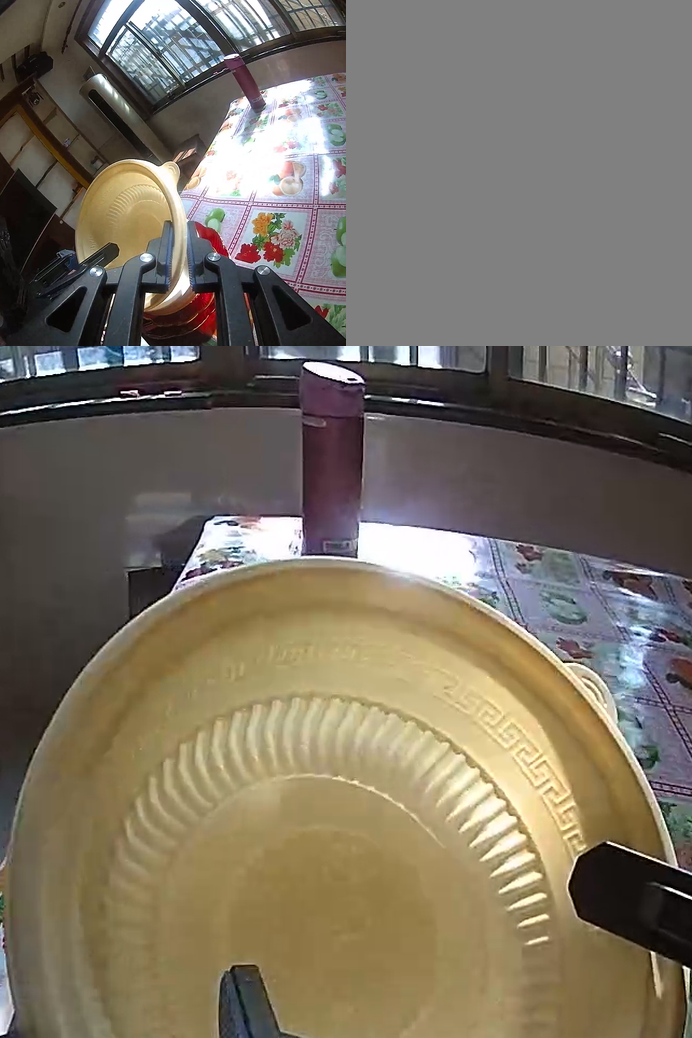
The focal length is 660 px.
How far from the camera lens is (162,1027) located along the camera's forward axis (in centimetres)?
11.8

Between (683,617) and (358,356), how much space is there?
3.242 ft

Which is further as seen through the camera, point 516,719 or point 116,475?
point 116,475

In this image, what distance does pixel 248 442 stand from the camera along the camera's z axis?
1336 millimetres

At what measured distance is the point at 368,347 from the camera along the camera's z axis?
1.37m

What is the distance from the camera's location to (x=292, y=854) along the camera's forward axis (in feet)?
0.52

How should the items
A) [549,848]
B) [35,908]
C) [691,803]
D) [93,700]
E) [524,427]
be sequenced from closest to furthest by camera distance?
1. [35,908]
2. [93,700]
3. [549,848]
4. [691,803]
5. [524,427]

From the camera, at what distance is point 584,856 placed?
0.17 metres

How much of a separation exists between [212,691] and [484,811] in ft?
0.27

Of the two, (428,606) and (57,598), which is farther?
(57,598)

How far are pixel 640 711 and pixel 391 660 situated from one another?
40.9cm

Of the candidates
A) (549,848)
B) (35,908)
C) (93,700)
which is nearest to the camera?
(35,908)

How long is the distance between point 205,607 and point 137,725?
0.104 feet

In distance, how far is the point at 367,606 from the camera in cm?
17.7

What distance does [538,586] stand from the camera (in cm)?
72.0

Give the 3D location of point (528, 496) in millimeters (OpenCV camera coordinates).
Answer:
(429, -441, 1423)

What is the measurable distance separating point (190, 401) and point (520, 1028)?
4.531 ft

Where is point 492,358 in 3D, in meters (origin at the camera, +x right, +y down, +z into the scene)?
(0.377, -0.751, 1.358)

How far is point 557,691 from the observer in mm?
188

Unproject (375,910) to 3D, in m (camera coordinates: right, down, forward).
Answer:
(0.009, 0.053, 0.160)

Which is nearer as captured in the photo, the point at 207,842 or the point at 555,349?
the point at 207,842

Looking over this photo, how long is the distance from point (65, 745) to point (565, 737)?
0.14m

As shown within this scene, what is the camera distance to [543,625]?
24.91 inches
